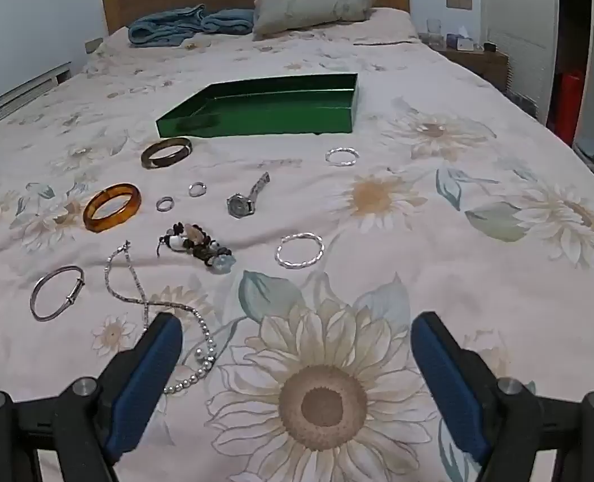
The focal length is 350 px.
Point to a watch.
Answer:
[247, 203]

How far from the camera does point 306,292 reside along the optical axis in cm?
24.3

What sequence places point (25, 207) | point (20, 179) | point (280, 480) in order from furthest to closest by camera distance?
point (20, 179) → point (25, 207) → point (280, 480)

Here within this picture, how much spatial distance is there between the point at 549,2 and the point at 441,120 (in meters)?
1.23

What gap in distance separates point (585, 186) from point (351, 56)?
0.78 m

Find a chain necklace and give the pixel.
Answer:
[155,303]

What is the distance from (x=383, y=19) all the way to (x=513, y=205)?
1390 millimetres

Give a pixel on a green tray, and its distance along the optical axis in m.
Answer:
(257, 125), 0.457 m

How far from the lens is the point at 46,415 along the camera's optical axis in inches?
2.26

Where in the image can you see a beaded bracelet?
(198,248)

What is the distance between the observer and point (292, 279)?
25.4cm

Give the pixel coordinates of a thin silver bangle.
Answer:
[57, 292]

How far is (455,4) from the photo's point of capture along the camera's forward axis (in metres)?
1.50

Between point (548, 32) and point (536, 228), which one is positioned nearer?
point (536, 228)

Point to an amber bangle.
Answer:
[111, 207]

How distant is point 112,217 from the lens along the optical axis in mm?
333

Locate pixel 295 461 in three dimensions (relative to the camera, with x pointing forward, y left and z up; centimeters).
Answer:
(15.8, 0.1, -11.8)

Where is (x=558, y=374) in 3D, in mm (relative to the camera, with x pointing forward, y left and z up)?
(156, -159, -85)

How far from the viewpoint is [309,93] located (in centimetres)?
60.3

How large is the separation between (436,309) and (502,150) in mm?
257

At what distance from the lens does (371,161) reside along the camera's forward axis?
37.0 centimetres

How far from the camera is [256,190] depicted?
350 mm

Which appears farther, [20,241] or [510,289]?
[20,241]
